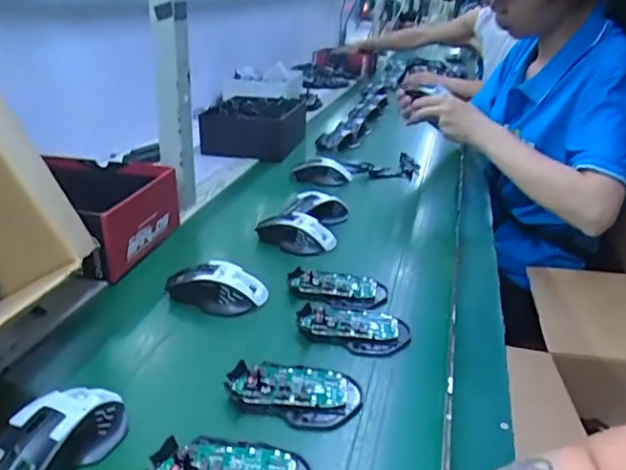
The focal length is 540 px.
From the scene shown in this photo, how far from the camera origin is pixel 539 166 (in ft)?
2.609

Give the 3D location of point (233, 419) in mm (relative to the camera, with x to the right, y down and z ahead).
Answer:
(-67, 156, 450)

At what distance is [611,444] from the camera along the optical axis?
33.7 cm

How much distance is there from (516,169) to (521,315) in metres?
0.356

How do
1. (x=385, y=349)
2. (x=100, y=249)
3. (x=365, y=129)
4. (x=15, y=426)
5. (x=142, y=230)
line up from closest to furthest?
1. (x=15, y=426)
2. (x=385, y=349)
3. (x=100, y=249)
4. (x=142, y=230)
5. (x=365, y=129)

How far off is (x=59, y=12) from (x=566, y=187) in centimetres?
80.9

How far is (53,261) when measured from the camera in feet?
1.472

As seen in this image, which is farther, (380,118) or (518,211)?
(380,118)

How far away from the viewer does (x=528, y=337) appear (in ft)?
3.349

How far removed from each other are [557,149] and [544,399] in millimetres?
385

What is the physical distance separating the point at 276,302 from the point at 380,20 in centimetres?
235.6

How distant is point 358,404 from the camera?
0.469m

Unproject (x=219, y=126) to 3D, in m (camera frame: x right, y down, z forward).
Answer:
(-0.194, -0.225, 1.109)

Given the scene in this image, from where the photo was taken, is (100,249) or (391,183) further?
(391,183)

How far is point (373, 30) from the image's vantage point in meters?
2.650

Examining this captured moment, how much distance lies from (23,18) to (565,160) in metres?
0.883

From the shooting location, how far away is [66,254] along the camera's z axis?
44.5cm

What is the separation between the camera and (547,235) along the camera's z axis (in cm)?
100.7

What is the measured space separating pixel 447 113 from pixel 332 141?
347 mm

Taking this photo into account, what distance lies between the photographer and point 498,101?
1.056 metres

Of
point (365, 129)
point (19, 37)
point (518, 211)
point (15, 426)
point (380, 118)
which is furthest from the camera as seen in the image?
point (380, 118)

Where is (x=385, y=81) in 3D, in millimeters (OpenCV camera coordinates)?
(251, -536, 1882)

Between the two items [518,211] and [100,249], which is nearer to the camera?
[100,249]
